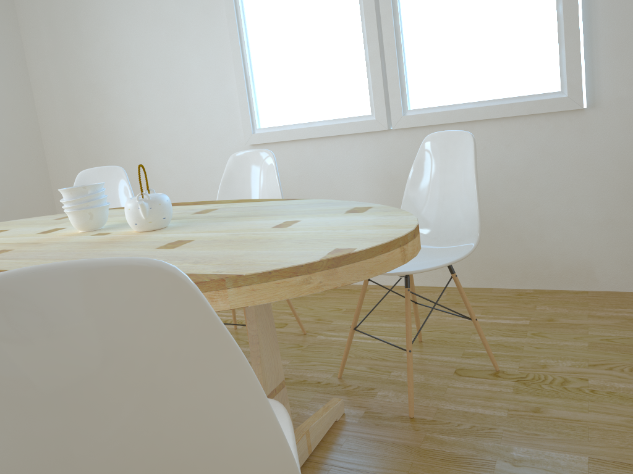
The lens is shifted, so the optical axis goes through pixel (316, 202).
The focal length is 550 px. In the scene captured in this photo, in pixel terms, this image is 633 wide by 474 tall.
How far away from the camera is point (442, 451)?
5.29 feet

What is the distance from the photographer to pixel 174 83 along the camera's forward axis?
3579mm

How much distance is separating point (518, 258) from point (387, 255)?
6.13 ft

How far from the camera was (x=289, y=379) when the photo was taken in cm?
218

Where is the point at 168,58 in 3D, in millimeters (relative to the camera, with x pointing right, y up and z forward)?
(-964, 937, 3564)

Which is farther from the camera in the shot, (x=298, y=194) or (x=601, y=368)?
(x=298, y=194)

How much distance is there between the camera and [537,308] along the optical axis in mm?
2579

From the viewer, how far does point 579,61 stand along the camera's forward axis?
250cm

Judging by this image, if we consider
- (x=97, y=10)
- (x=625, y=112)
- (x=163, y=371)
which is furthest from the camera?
(x=97, y=10)

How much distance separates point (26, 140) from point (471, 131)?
10.7ft

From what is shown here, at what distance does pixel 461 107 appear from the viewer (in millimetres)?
2783

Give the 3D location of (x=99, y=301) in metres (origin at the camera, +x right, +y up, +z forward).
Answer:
(-0.23, -0.10, 0.57)

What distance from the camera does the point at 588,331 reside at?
227 centimetres

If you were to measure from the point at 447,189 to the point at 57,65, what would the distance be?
3206 millimetres

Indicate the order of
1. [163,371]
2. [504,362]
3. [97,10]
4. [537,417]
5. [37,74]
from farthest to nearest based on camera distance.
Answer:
1. [37,74]
2. [97,10]
3. [504,362]
4. [537,417]
5. [163,371]

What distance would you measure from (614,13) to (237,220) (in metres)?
1.96

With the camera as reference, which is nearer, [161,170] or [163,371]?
[163,371]

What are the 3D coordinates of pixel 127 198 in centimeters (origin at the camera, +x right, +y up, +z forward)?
(-99, 2, 287)

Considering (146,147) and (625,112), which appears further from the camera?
(146,147)

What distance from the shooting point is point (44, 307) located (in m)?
0.56

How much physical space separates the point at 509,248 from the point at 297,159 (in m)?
1.30

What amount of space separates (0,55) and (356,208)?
351cm

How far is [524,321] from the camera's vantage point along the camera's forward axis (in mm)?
2453
